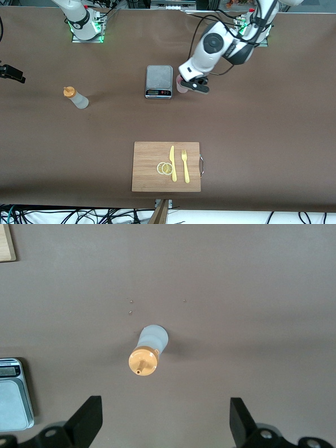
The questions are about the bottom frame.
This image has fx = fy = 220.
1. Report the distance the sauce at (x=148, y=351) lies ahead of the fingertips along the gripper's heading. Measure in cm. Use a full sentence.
Moving straight along its axis, the tool tip reaches the level of the sauce at (x=148, y=351) after 23.1 centimeters.
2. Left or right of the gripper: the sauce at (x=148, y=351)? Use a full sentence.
The side of the gripper that the sauce at (x=148, y=351) is on is the left.
